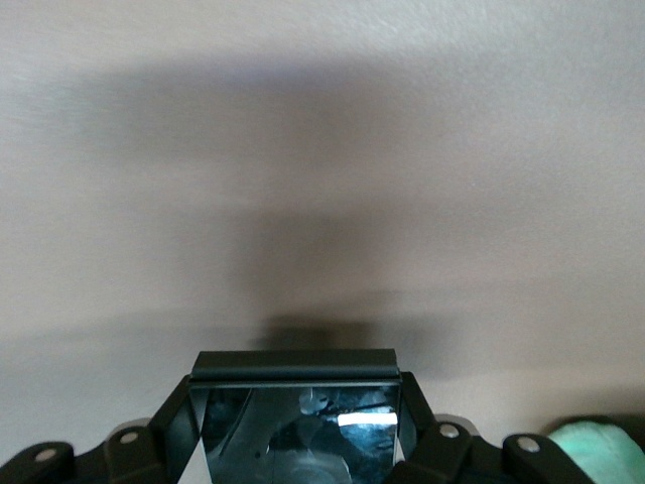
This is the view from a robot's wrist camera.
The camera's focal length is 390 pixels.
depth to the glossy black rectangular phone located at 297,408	134 mm
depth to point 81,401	188 mm
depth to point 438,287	152 mm
